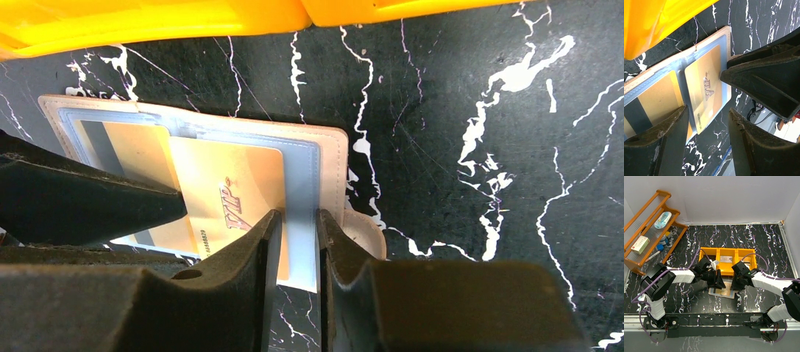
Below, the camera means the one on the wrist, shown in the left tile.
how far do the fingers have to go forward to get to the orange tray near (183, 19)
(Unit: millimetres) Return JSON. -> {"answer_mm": 6}
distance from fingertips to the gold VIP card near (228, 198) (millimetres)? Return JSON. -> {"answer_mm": 36}
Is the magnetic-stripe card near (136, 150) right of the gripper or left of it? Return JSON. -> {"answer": "left"}
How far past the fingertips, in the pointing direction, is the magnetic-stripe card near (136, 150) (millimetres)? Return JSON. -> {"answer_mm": 33}
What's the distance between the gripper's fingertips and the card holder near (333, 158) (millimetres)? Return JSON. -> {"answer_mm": 35}
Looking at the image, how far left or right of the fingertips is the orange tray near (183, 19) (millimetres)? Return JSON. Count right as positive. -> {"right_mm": -27}
